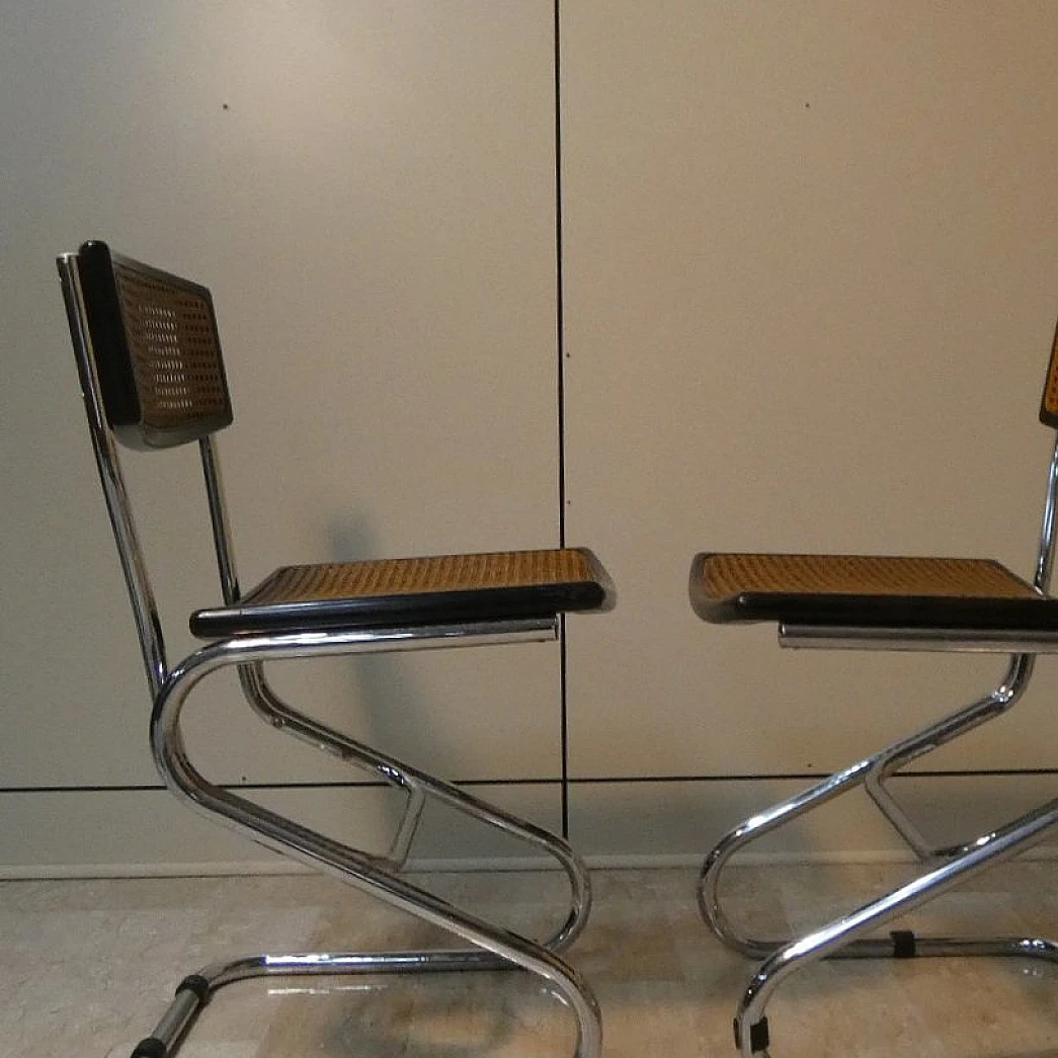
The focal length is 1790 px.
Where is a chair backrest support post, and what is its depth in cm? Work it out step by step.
Position in the image: (113, 484)
Opposite edges: (63, 258), (160, 689)
Size in the image = sqrt((160 - 63)^2 + (689 - 258)^2) = 442 px
Physical size: about 38.9 cm
Depth = focal length * physical size / size in the image = 1790 * 38.9 / 442 = 157.5 cm
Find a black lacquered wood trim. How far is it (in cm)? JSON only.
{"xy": [891, 603], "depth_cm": 156.4}
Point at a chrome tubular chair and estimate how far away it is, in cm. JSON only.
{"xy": [311, 618], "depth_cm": 155.0}
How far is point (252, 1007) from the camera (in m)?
1.879
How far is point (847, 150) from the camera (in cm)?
209.0
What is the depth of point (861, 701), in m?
2.245
